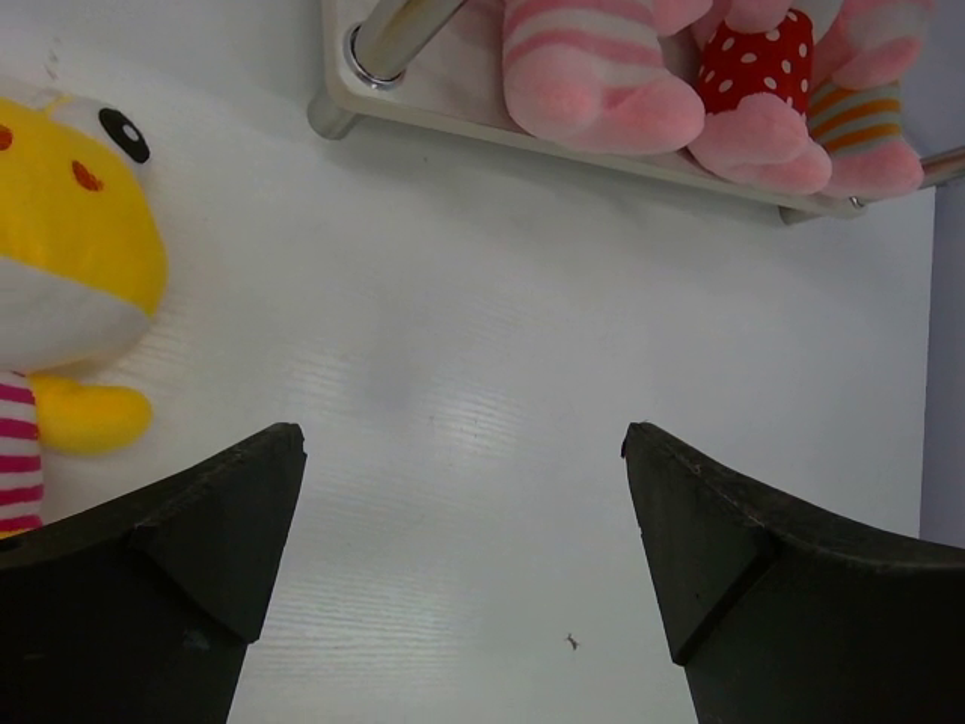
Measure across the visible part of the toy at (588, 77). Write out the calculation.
Actual size ≈ 8.3 cm
Edge pixels: (504, 77), (677, 77)
Apparent size = 677 − 504 = 173 px
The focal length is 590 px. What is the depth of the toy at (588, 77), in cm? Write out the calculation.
Distance = focal length × actual size / apparent size = 590 × 8.3 / 173 = 28.3 cm
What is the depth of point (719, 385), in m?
0.497
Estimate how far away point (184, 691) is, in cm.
9.2
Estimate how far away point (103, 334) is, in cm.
21.1
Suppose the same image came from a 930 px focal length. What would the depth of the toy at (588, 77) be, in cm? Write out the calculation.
Distance = focal length × actual size / apparent size = 930 × 8.3 / 173 = 44.6 cm
